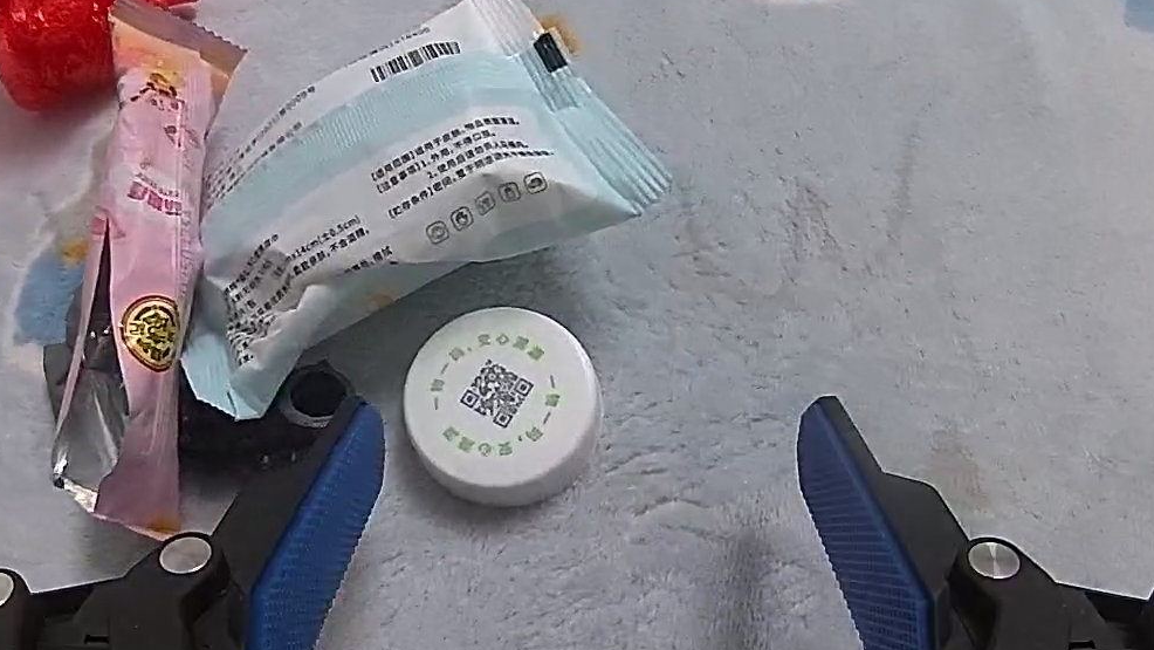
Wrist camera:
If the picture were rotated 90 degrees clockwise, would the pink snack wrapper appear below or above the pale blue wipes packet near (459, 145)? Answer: above
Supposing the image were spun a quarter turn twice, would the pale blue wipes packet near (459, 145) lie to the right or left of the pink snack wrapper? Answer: left
